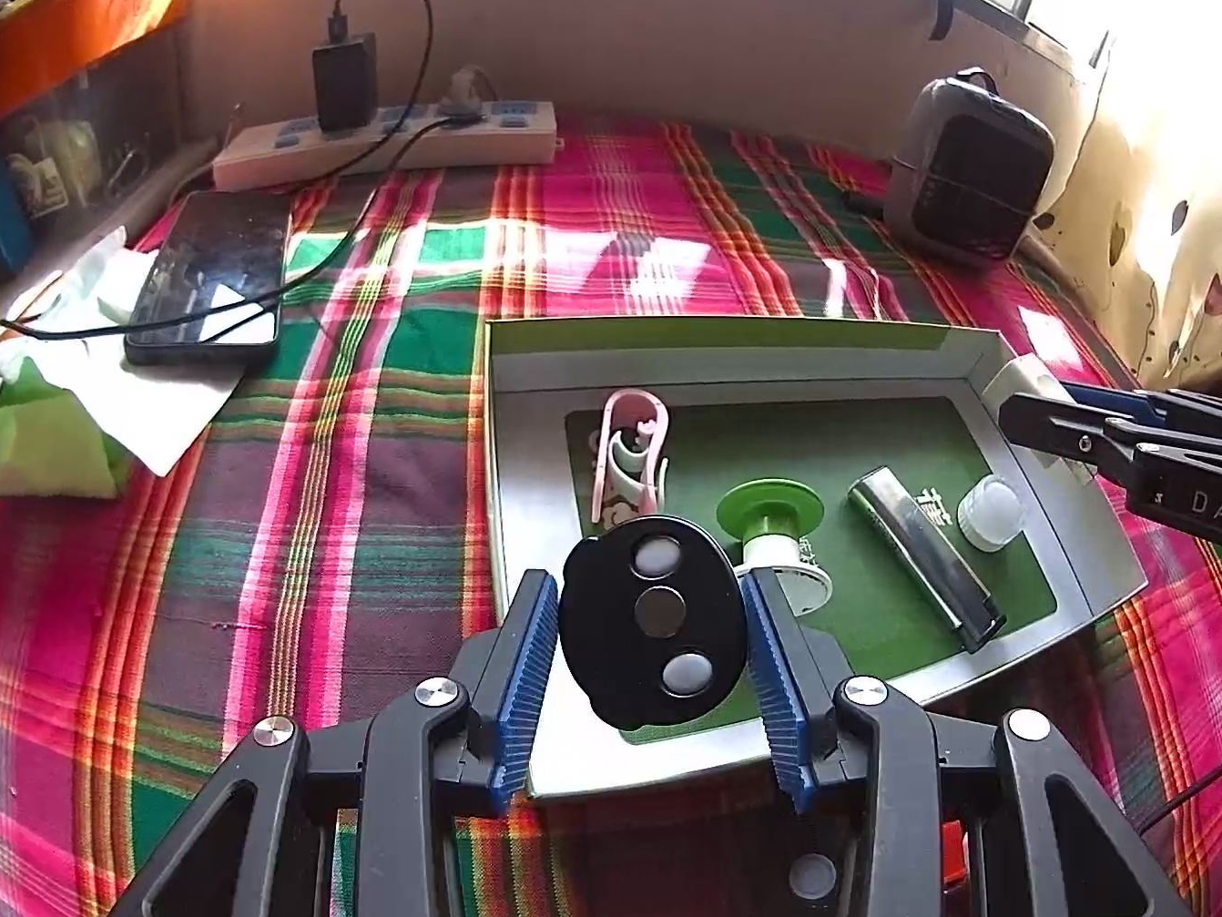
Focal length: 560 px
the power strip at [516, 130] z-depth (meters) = 0.326
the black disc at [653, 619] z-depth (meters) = 0.111
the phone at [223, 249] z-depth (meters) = 0.215
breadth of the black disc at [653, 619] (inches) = 1.5
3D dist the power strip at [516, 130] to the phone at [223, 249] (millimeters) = 203
